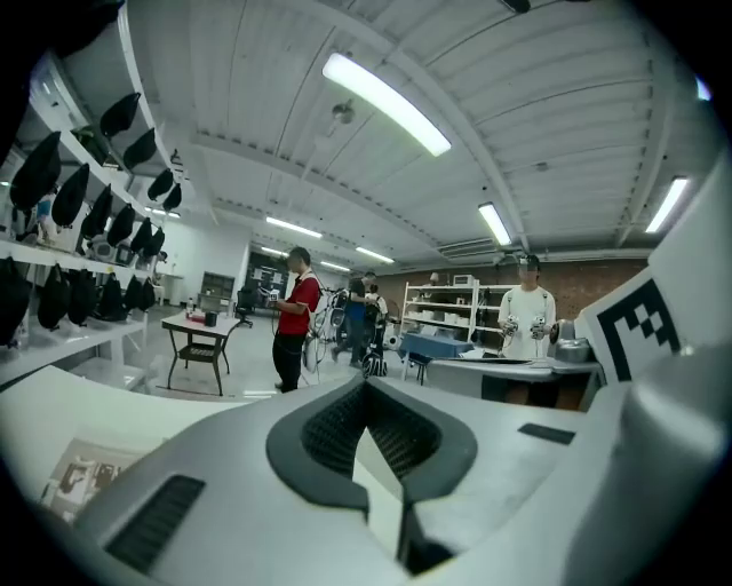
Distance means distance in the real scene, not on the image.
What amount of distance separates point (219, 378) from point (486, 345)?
4442 millimetres

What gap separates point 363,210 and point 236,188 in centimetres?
256.3

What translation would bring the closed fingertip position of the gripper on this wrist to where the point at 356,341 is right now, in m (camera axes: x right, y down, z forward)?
(-0.150, 0.844, 2.963)

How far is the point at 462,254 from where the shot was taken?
11.957 feet

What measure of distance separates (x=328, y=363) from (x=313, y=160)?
3.236 metres

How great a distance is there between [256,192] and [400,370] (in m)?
4.447

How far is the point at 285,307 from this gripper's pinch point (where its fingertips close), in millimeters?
1451

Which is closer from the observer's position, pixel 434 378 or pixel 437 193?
pixel 434 378

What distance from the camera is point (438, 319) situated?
401.1cm

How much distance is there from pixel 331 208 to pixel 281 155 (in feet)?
4.775

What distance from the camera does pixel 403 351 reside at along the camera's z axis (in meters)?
2.611

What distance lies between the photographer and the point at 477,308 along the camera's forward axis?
3.412m

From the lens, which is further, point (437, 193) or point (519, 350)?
point (437, 193)

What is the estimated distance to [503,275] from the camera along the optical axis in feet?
11.078

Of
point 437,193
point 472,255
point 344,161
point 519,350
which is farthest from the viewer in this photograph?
point 472,255

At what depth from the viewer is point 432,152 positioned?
1.260 meters

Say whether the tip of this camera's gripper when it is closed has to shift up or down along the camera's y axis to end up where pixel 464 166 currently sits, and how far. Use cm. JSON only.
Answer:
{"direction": "up", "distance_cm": 159.0}

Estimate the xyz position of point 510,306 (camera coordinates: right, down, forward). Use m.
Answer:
(1.385, 0.131, 1.348)

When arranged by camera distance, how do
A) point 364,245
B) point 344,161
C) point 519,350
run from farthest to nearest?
1. point 364,245
2. point 344,161
3. point 519,350

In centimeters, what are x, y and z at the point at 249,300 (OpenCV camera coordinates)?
(-333.2, 23.7, 452.6)

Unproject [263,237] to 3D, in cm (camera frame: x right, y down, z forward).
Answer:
(-295.3, -161.7, 455.8)

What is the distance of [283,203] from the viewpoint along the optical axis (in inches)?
125.18

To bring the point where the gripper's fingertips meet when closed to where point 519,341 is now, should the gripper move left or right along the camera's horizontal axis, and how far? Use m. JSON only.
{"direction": "right", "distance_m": 1.373}

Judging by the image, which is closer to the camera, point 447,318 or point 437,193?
point 437,193

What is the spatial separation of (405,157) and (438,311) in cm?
344.2

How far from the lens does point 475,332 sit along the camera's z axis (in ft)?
10.899

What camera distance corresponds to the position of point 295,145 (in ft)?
5.731
